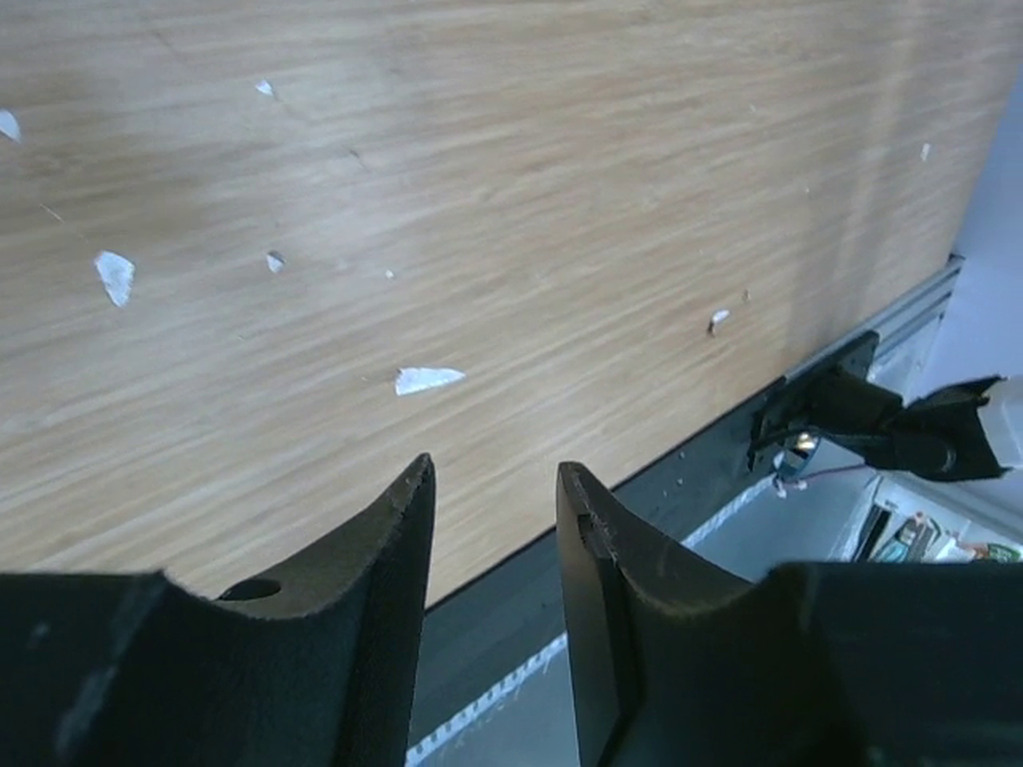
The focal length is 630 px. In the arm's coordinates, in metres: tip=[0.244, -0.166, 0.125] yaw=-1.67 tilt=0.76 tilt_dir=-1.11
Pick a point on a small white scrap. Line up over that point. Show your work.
Small white scrap: pixel (115, 270)
Where the gripper would land: (301, 319)
Gap right in the image ~ -0.053 m
Gap up in the image ~ 0.029 m
Image right, in the arm's axes = (cos(yaw), sin(yaw)) = (cos(-1.67), sin(-1.67)) = (-0.099, -0.995)
Image up, in the arm's axes = (-sin(yaw), cos(yaw)) = (0.995, -0.099)
Move = gap right * image right + gap up * image up = -0.053 * (-0.099, -0.995) + 0.029 * (0.995, -0.099) = (0.034, 0.050) m
Goal = tip + move = (0.244, -0.166) + (0.034, 0.050) = (0.278, -0.116) m
Length of the move = sqrt(0.034**2 + 0.050**2) = 0.060 m
Lined up before the move (within 0.02 m)? 0.060 >= 0.02, so no
